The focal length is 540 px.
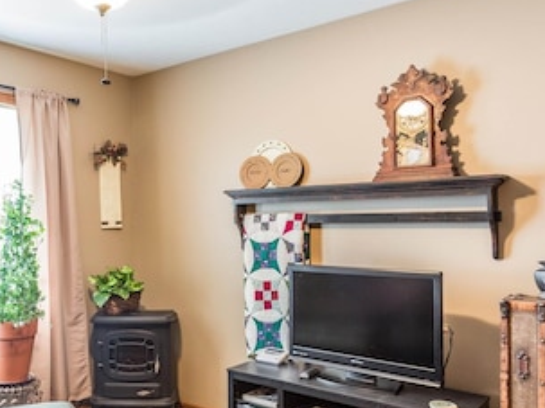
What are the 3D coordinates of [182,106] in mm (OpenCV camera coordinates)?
(-699, -735, 4076)

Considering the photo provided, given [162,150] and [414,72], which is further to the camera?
[162,150]

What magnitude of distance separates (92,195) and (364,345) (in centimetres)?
228

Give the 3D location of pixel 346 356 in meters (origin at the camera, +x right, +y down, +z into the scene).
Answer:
(0.37, 0.82, 2.96)

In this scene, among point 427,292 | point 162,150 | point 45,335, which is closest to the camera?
point 427,292

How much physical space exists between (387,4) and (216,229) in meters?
1.77

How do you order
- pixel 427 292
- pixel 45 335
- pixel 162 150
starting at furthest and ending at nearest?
pixel 162 150 → pixel 45 335 → pixel 427 292

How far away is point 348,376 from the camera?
9.91 feet

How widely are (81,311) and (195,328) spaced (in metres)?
0.84

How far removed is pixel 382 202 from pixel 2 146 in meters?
2.43

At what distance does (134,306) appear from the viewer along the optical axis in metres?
3.82

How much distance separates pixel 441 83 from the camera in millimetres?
3018

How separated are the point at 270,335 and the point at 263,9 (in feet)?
6.49

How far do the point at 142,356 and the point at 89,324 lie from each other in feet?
1.64

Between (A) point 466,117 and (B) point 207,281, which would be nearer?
(A) point 466,117

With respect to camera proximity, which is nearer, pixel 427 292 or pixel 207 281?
pixel 427 292

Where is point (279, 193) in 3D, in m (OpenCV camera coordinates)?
(0.02, -0.06, 3.44)

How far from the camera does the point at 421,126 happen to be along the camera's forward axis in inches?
121

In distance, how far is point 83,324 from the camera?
3683 mm

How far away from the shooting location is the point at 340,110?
11.1 ft

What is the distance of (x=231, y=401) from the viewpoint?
10.2ft

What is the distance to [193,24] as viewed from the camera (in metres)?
3.28

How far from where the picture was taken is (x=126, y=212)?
4.25 meters
